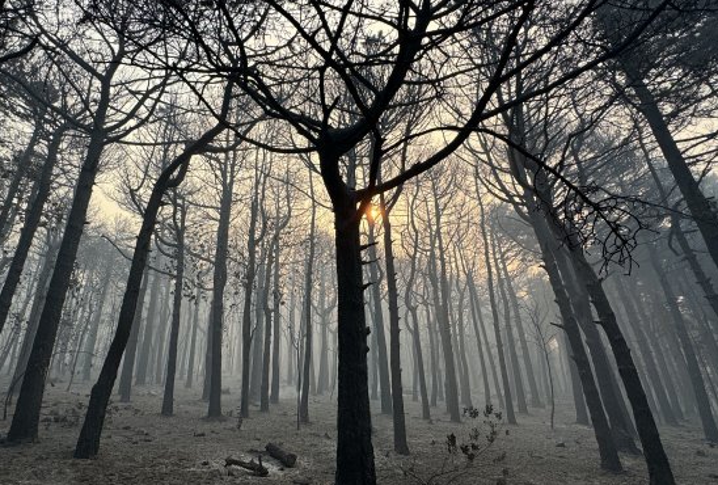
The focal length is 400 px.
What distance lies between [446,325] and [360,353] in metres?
12.9

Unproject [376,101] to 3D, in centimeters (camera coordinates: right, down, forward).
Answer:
(15, -143, 408)

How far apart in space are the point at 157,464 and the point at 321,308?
26.5m

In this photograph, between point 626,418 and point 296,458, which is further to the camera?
point 626,418

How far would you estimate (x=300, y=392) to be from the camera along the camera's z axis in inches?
550

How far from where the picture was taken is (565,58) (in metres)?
6.81

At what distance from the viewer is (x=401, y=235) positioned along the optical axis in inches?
675

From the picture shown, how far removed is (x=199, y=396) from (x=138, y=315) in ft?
16.9

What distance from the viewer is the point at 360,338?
15.5 feet

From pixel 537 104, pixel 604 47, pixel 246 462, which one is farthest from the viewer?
pixel 537 104

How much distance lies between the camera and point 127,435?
7.96m

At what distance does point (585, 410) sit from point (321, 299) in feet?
59.4

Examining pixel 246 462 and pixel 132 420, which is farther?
pixel 132 420

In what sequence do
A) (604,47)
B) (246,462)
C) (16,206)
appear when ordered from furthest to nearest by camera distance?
(16,206) → (246,462) → (604,47)

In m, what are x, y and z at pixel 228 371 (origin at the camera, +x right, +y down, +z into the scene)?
(-14.41, 14.08, 41.61)

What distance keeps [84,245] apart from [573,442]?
2900cm

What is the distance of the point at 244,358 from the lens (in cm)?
1245

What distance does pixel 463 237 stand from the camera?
2173 cm

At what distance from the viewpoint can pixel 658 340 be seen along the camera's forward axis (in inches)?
977

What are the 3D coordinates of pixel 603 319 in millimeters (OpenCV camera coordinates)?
(4585, 1479, 7993)

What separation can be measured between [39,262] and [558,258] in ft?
103

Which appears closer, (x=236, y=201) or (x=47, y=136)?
(x=47, y=136)

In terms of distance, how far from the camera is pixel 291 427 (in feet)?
37.0
